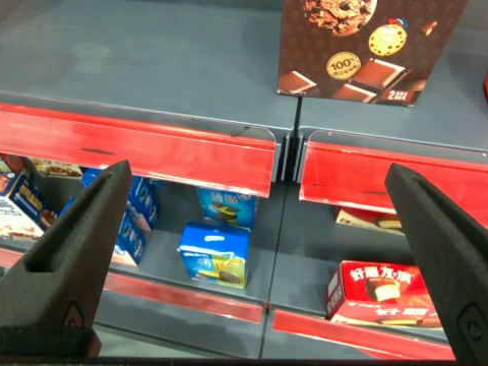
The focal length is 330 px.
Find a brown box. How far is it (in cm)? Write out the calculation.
Pixel: (362, 46)
Endpoints: (280, 53), (440, 53)
Span in the image = 440 - 280 = 160 px
Real span ~ 8.9 cm
Depth = focal length * real span / span in the image = 330 * 8.9 / 160 = 18.4 cm
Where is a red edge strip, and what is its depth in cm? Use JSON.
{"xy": [220, 305], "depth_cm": 57.0}
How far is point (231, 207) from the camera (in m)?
0.569
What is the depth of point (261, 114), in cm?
22.0
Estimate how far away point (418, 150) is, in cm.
20.0
